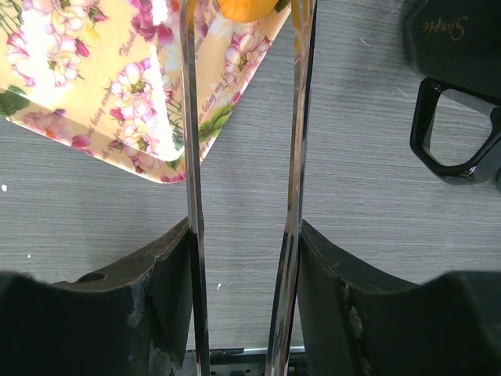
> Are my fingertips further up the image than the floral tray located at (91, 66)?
No
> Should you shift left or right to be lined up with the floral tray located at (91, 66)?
Left
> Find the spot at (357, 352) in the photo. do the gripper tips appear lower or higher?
Higher
